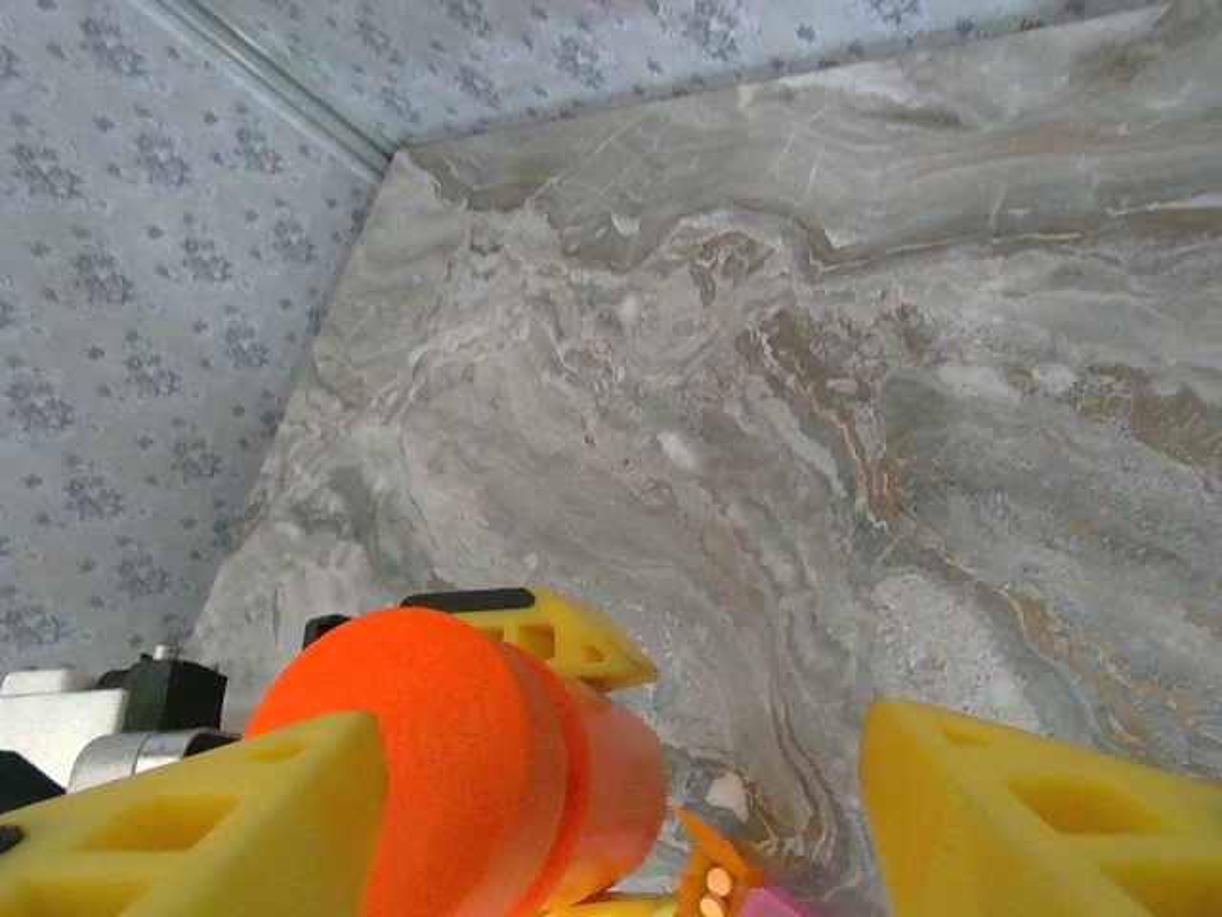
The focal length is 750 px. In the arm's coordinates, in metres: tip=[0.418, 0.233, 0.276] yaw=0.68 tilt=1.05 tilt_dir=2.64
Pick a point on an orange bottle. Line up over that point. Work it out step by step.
Orange bottle: pixel (527, 784)
Spot straight below the gripper: (996, 805)
Error right in the picture ≈ -0.019 m
Error up in the picture ≈ -0.004 m
Picture right, in the arm's axes = (cos(yaw), sin(yaw)) = (cos(0.68), sin(0.68)) = (0.778, 0.629)
Picture up, in the arm's axes = (-sin(yaw), cos(yaw)) = (-0.629, 0.778)
Move = error right × picture right + error up × picture up = -0.019 × (0.778, 0.629) + (-0.004) × (-0.629, 0.778) = (-0.012, -0.015) m
New position = tip + move = (0.418, 0.233) + (-0.012, -0.015) = (0.406, 0.218) m
Length of the move = √((-0.012)² + (-0.015)²) = 0.019 m
Already lined up (within 0.02 m)? 0.019 < 0.02, so yes
